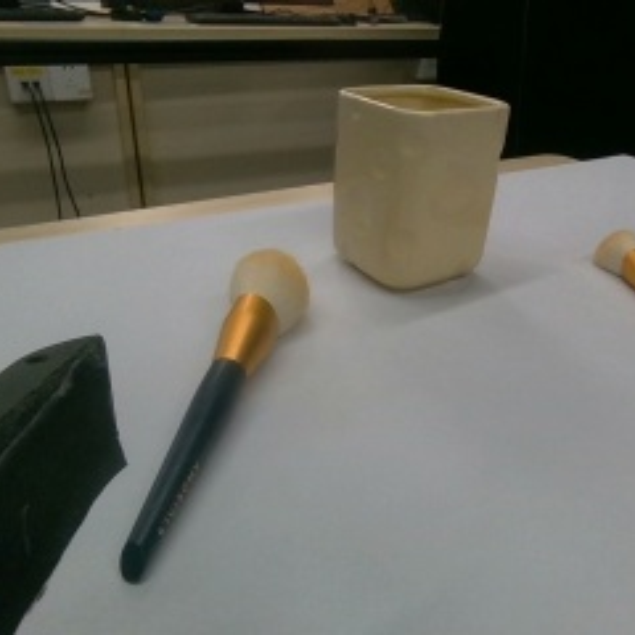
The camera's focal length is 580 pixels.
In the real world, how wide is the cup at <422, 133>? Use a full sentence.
Edge to edge, the cup at <422, 133> spans 97 millimeters.
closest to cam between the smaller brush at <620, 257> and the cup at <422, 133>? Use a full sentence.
Of the cup at <422, 133> and the smaller brush at <620, 257>, the one nearer the lens is the cup.
